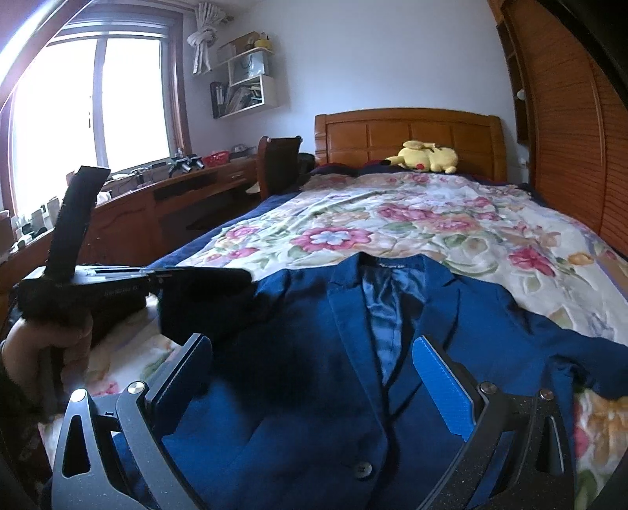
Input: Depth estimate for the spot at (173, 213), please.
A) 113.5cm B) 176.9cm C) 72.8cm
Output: A
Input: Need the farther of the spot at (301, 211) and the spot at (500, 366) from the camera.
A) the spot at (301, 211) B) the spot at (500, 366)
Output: A
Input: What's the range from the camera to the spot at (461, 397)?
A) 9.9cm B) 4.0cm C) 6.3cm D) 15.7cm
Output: C
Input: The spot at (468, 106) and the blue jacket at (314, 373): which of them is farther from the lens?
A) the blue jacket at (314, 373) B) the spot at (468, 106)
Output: B
